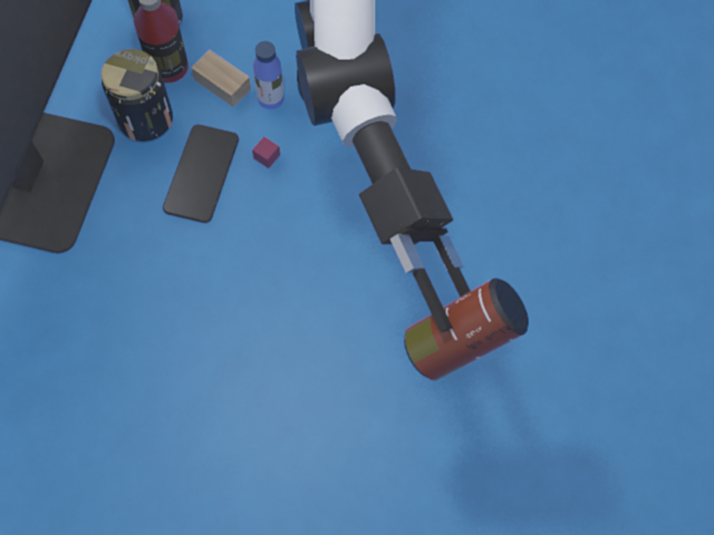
Prompt: The bottle at (268, 76) to the cube at (266, 152), how far?
Options: 0.17 m | 0.26 m | 0.11 m
Response: 0.11 m

Prompt: So how far away from us is the bottle at (268, 76) in this picture?
Options: 0.73 m | 1.38 m
Response: 1.38 m

Prompt: Let me know the depth of point (108, 149).
Options: 1.41 m | 0.80 m
Response: 1.41 m

Prompt: How distant is point (213, 205) from the phone at (201, 174)?
Options: 0.09 m | 0.02 m | 0.03 m | 0.06 m
Response: 0.06 m

Prompt: Range to the phone at (201, 174)?
Options: 2.49 m | 1.40 m
Response: 1.40 m

Prompt: How far are point (322, 114) and point (108, 149) from each other?
Options: 0.26 m | 0.52 m
Response: 0.52 m

